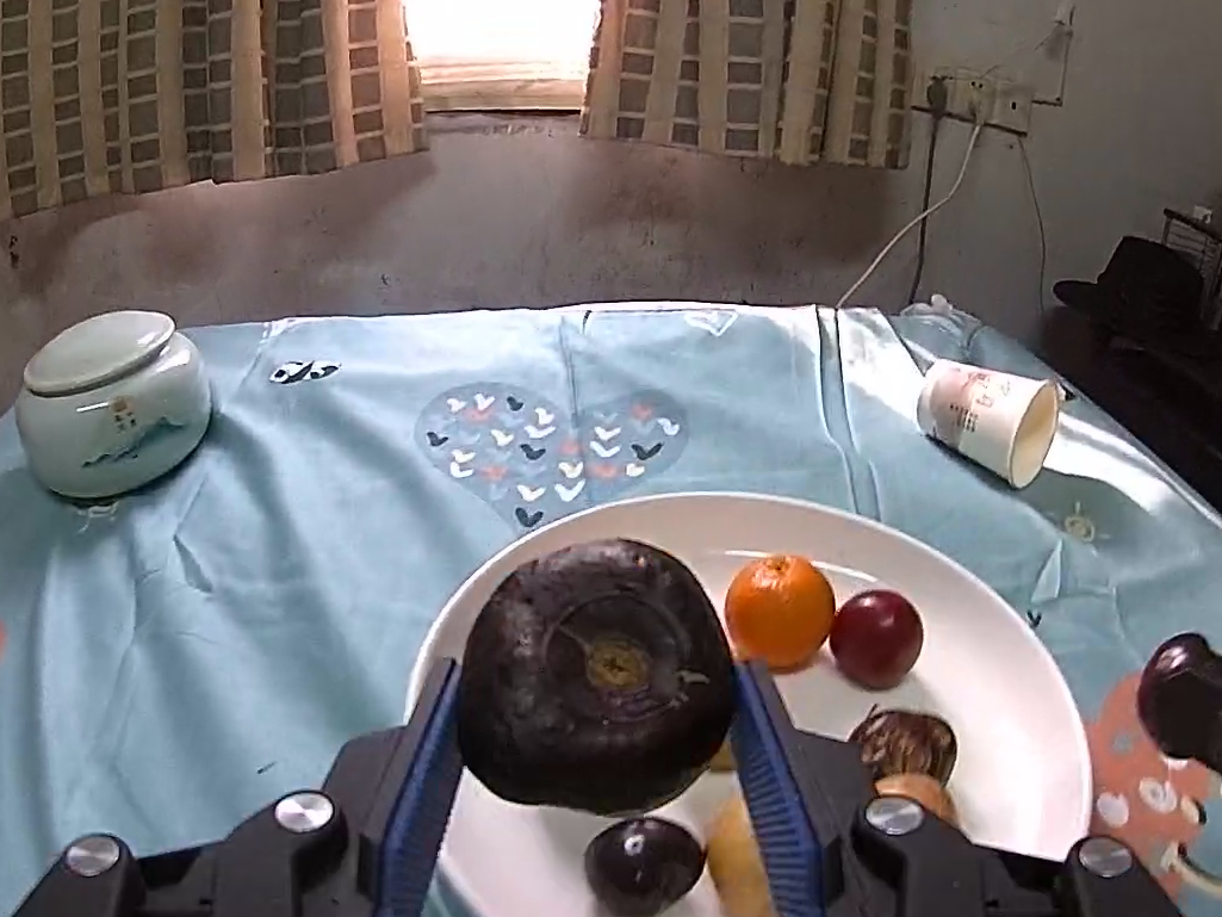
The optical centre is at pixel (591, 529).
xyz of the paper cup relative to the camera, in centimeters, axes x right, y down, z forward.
[24.9, -4.2, 40.5]
